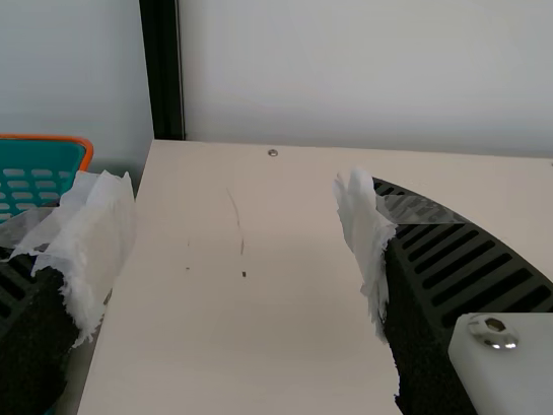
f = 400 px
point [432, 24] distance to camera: 51.6 centimetres
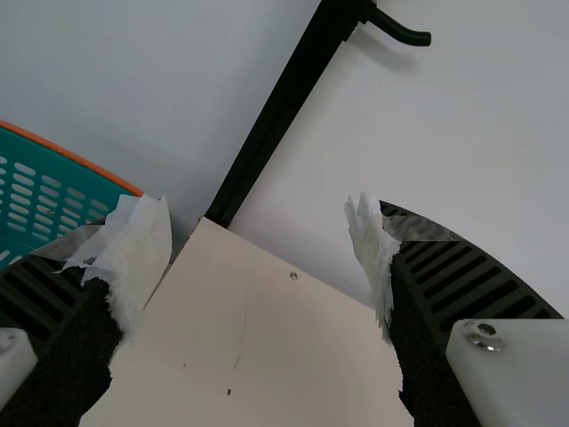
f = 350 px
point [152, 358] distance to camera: 37.6 centimetres
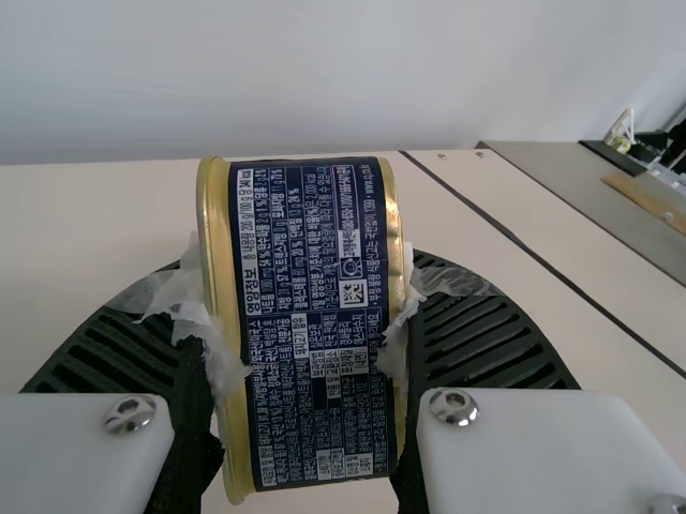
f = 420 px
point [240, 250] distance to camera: 9.7 centimetres
